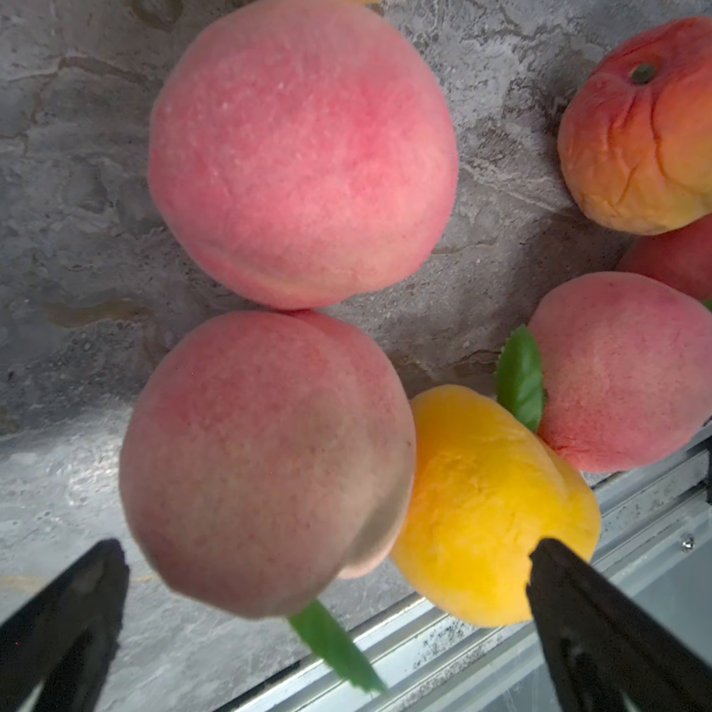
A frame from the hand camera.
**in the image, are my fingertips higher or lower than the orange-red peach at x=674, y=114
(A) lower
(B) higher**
(A)

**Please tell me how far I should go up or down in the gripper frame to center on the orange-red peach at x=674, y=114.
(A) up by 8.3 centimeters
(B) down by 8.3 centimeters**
(A)

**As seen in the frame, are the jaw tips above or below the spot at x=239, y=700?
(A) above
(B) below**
(A)

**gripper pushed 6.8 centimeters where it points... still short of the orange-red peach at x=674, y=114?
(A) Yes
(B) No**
(A)

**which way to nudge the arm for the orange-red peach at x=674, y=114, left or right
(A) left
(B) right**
(B)

